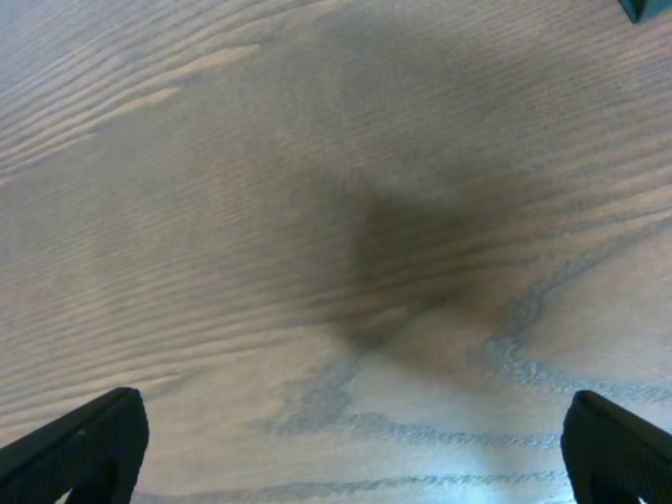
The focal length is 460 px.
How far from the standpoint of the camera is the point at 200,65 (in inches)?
11.73

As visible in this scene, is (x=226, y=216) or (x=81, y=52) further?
(x=81, y=52)

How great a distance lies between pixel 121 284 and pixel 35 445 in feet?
0.780

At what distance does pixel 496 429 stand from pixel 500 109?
15.2cm

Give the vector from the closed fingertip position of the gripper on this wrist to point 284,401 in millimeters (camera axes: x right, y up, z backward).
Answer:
(-28, -44, -142)

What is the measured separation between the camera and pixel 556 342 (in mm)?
198

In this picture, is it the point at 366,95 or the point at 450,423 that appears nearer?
the point at 450,423

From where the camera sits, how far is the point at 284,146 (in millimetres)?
264

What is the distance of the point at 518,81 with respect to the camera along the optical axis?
22.3 cm

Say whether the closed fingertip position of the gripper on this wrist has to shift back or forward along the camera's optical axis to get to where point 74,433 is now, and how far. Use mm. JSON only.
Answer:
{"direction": "back", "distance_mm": 21}

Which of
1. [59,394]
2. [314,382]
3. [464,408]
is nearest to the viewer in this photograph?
[464,408]

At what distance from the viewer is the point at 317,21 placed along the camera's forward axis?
0.893 ft

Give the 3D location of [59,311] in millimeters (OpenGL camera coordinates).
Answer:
(-182, -39, -302)

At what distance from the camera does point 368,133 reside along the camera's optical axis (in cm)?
24.7

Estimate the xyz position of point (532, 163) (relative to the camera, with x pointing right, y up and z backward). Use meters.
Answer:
(0.094, 0.043, -0.214)

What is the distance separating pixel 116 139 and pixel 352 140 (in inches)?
6.70

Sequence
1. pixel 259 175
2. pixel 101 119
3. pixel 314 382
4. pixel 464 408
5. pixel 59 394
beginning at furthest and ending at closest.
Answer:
pixel 101 119, pixel 59 394, pixel 259 175, pixel 314 382, pixel 464 408

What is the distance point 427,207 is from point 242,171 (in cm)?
11.3

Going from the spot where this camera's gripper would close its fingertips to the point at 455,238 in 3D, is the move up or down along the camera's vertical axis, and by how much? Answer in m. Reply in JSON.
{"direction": "up", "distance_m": 0.041}

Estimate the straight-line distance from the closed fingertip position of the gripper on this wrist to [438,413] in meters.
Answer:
0.131

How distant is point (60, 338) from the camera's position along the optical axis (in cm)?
29.8

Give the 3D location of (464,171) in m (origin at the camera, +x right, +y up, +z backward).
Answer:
(0.064, 0.040, -0.225)

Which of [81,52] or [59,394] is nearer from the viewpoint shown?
[59,394]

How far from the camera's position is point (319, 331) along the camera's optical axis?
0.237 metres

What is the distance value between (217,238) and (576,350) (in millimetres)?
196

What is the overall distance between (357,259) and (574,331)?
4.20 inches

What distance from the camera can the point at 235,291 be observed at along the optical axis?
259 mm
